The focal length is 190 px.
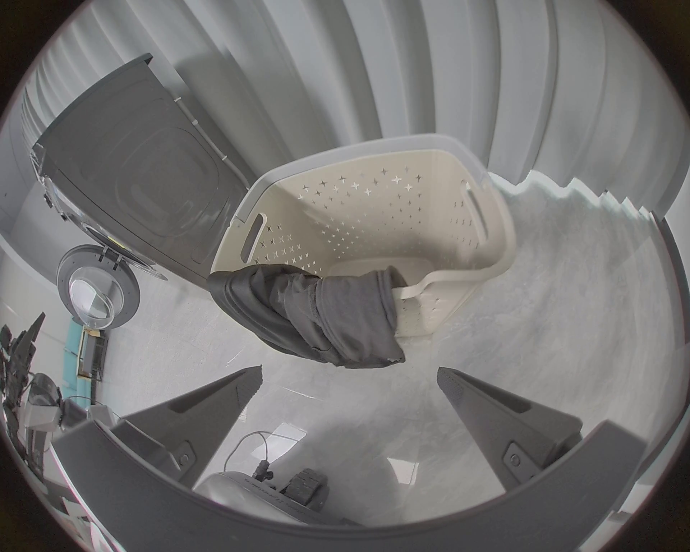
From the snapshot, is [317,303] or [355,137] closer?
[317,303]

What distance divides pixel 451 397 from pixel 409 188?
347 mm

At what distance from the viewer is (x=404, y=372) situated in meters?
0.411

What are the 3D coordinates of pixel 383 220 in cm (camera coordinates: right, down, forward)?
(8.8, -12.7, 41.8)

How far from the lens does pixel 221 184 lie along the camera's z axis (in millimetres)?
498

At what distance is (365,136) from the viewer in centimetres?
53.5

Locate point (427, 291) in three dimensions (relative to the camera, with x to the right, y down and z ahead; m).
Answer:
(0.083, 0.017, 0.178)

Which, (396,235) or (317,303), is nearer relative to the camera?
(317,303)

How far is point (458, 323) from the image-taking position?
1.378ft

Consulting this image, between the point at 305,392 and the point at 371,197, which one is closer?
the point at 371,197

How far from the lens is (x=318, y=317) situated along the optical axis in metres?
0.199

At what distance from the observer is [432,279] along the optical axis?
0.147 meters

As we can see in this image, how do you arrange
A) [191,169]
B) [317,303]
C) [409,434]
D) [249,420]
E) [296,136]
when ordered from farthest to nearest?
[296,136], [249,420], [191,169], [409,434], [317,303]

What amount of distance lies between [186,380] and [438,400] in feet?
3.184

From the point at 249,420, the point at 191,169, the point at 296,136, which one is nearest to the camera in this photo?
the point at 191,169

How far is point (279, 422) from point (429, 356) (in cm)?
45.6

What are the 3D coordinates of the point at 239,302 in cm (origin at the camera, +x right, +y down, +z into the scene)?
(-13.1, 3.3, 20.9)

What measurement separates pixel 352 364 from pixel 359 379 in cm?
12.1

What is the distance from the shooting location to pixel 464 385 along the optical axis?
0.236ft

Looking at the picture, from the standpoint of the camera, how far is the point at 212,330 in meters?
0.672

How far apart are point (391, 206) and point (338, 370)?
42.4cm

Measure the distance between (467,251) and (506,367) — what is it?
13.32 inches

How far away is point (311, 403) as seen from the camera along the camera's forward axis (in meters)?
0.438
